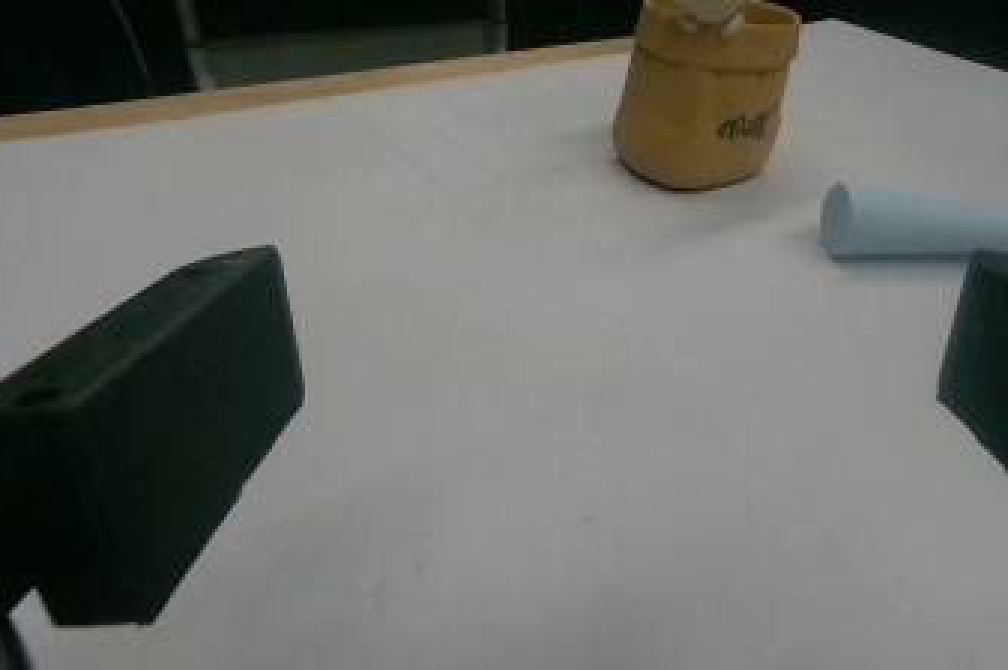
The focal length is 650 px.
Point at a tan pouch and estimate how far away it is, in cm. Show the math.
Pixel: (704, 94)
Opposite edges: (632, 55), (783, 91)
Span in pixels = √((783 - 632)² + (91 - 55)²) = 155 px
True span ≈ 7.4 cm
Depth = focal length × true span / span in pixels = 650 × 7.4 / 155 = 31.0 cm
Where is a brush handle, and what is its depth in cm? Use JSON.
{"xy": [943, 225], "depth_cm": 27.2}
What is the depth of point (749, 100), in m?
0.298
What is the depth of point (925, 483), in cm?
18.2
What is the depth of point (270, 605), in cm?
13.9
